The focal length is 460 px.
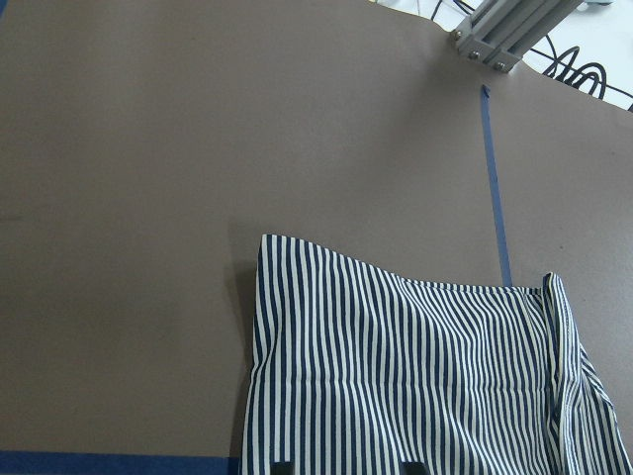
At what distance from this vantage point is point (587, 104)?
53.1 cm

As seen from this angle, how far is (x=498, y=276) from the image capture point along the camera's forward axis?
0.38m

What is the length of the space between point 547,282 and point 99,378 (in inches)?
13.36

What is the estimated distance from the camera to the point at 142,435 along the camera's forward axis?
23.8 centimetres

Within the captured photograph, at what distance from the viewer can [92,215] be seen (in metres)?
0.27

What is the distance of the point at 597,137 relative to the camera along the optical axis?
51.6cm

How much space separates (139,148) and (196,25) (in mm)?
118

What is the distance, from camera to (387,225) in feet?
1.16

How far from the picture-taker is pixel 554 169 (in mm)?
461

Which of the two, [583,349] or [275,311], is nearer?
[275,311]

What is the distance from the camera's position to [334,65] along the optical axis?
390 millimetres

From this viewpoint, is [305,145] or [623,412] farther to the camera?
[623,412]

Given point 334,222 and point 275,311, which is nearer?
point 275,311

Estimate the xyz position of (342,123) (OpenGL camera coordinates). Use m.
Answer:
(0.021, 0.094, -0.370)

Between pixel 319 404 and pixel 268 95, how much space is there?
0.23 meters

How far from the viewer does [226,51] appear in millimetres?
349

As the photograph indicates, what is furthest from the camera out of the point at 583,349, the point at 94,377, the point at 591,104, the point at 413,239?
the point at 591,104

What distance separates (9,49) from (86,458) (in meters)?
0.24

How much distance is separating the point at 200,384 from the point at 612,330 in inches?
14.31

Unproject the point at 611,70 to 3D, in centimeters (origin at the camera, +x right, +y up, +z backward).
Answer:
(50.2, 28.8, -77.8)

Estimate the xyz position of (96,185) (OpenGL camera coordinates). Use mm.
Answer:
(-131, 33, -274)

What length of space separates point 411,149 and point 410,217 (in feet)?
0.21

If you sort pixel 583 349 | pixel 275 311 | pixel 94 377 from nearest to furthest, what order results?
1. pixel 94 377
2. pixel 275 311
3. pixel 583 349
